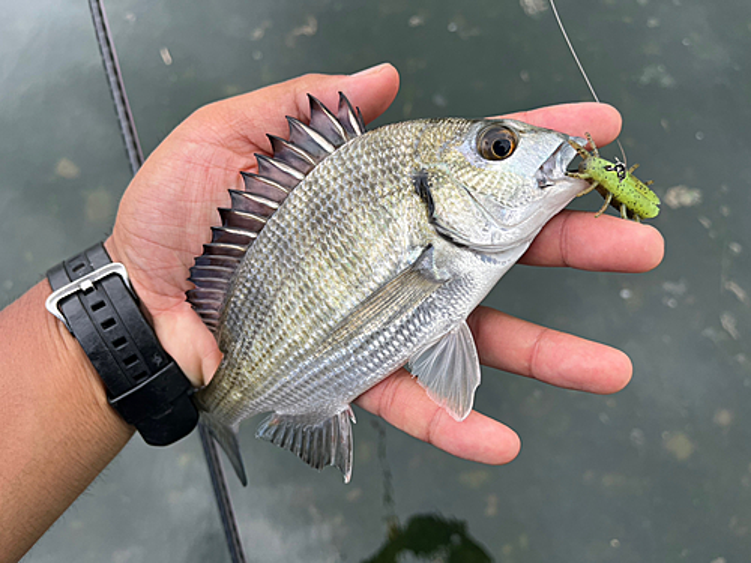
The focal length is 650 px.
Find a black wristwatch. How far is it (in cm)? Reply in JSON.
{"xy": [122, 346], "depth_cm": 21.9}
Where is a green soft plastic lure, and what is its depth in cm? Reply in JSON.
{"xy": [616, 185], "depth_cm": 18.2}
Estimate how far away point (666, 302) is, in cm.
25.5
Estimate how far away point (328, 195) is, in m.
0.19
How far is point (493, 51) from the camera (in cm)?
27.4
